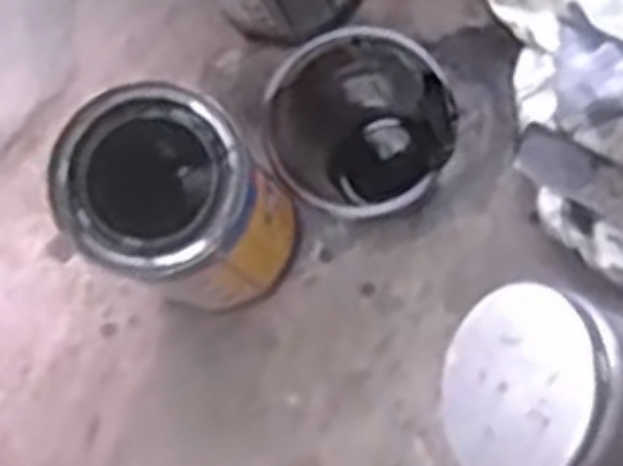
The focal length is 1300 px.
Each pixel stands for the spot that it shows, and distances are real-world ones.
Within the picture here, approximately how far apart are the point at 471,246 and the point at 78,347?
18.7 cm

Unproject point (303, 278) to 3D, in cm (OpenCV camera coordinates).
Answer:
(-0.3, 2.1, 60.9)

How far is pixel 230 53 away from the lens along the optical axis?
630 mm

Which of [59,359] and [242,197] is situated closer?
[242,197]

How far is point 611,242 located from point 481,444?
13.7 cm

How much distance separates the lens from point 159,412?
61.3 centimetres

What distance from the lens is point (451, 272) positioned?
0.60 meters

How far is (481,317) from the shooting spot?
1.654 feet

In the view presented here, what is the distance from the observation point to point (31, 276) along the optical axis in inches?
24.99

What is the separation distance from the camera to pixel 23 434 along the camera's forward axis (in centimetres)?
62.5

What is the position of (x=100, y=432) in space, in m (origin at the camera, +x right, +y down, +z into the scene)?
(-0.094, 0.091, 0.617)

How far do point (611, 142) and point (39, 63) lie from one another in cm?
27.9

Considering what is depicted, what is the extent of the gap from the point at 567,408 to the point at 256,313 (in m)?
0.19

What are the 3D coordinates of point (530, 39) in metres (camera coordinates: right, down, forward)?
(0.101, -0.090, 0.591)

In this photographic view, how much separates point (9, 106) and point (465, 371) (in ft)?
0.91

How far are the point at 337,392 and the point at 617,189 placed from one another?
0.16 m

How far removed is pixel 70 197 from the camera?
0.50m

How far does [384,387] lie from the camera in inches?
23.56

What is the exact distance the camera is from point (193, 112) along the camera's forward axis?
505 millimetres
